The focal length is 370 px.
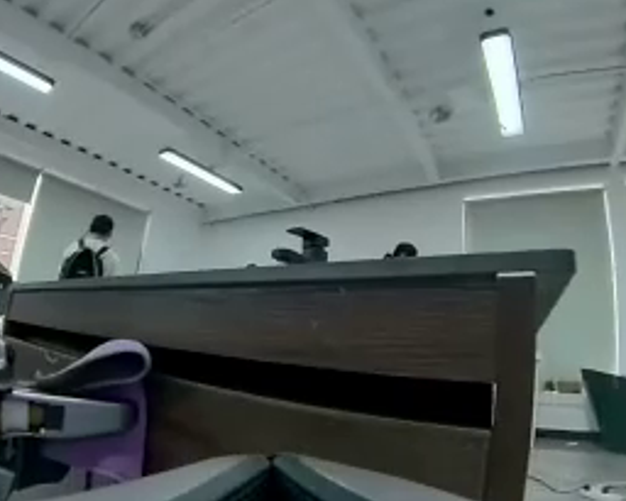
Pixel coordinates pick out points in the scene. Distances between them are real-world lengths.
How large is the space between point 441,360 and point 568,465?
295.1cm

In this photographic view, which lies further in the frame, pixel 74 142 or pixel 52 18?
pixel 74 142

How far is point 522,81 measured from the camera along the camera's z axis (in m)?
2.800

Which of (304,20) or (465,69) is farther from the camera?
(465,69)

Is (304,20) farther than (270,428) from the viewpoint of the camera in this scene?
Yes

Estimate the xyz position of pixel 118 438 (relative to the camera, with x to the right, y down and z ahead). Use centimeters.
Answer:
(-15.2, 14.9, 24.7)

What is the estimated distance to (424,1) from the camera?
2.203 metres

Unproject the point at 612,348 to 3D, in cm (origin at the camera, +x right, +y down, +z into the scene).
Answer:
(302.3, 92.1, 314.3)

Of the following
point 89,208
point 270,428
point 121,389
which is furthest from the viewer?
point 89,208

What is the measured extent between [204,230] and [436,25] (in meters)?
4.720

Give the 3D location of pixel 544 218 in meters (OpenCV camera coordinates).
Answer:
(2.542, -0.371, 3.790)

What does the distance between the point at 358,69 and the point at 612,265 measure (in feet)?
10.429

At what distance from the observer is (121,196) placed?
16.028 ft

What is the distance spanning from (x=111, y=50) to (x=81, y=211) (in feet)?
8.696

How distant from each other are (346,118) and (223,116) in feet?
4.025

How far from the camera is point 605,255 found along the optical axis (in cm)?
339.0

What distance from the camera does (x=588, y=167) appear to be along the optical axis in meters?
3.628

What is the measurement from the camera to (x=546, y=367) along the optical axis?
337.1 centimetres

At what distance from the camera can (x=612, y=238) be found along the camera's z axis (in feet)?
11.059

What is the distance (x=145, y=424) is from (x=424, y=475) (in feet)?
0.788

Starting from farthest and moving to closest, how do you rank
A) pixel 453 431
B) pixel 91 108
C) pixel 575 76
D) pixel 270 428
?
pixel 91 108
pixel 575 76
pixel 270 428
pixel 453 431

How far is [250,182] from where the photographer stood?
4.911 metres

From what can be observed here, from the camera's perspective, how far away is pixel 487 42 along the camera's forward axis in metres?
2.077
